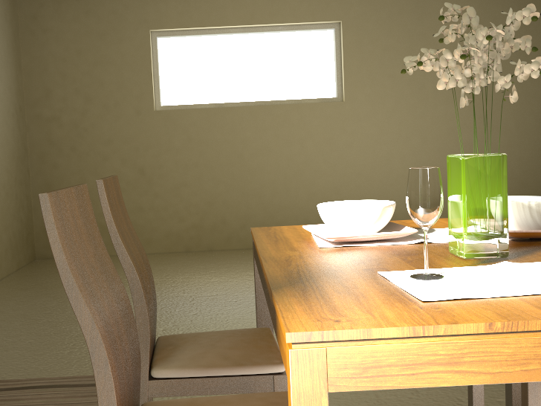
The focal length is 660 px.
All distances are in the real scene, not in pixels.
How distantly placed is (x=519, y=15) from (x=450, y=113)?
229 inches

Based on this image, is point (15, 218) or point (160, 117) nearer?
point (15, 218)

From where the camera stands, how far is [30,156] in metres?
6.89

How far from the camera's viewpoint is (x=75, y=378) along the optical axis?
318 cm

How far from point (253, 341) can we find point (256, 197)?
5059mm

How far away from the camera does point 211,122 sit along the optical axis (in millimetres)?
6989

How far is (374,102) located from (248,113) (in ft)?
4.43

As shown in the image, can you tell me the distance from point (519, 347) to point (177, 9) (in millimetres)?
6372

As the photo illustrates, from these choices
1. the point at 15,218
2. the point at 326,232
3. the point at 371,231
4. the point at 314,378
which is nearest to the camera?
the point at 314,378

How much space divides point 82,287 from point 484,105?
21.6ft

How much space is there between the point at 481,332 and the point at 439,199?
37 centimetres

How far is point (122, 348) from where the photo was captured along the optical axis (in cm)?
140

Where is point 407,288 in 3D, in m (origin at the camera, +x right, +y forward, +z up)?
(0.27, 1.32, -0.17)

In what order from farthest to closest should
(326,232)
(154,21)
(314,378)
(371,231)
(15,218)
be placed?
(154,21), (15,218), (326,232), (371,231), (314,378)

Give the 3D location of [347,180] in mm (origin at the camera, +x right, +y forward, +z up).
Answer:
(824, 7144, 244)

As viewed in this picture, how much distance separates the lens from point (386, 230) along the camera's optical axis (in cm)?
206

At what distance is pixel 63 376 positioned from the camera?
3220mm

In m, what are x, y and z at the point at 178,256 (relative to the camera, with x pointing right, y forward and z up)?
(-0.96, 6.85, -0.56)

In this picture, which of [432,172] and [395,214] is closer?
[432,172]

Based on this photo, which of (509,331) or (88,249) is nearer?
(509,331)

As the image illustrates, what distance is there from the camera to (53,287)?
545 centimetres

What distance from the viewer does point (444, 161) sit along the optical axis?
720 centimetres

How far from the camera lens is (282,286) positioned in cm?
139
